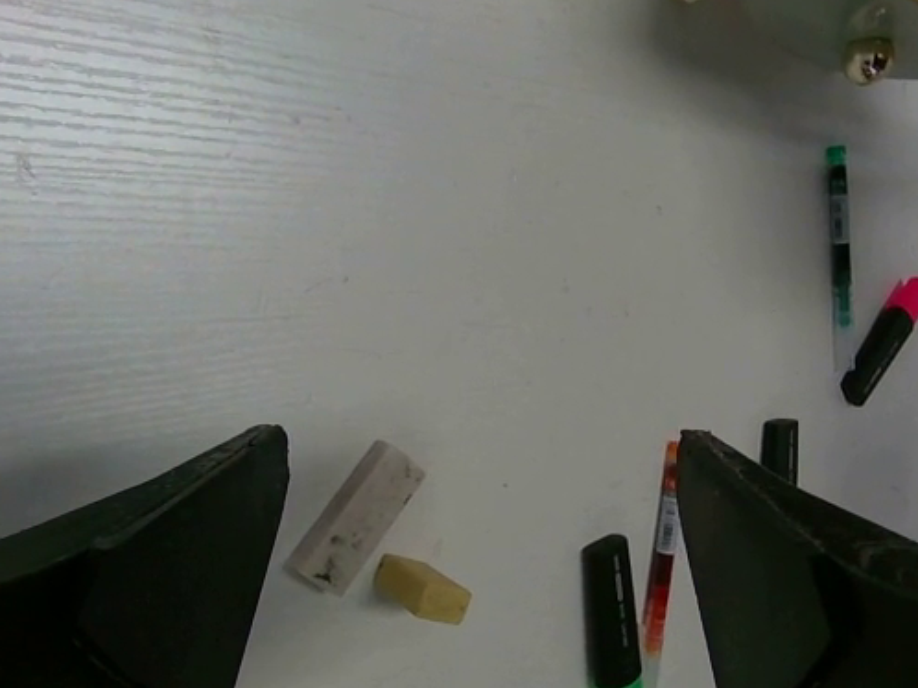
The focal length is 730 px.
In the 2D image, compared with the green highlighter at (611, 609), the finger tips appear higher.
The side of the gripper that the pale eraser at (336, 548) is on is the left.
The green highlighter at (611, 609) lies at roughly 0.346m from the camera.
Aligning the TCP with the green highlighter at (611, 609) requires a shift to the right.
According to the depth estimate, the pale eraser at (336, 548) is 0.254m from the camera.
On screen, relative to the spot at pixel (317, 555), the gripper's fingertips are higher.
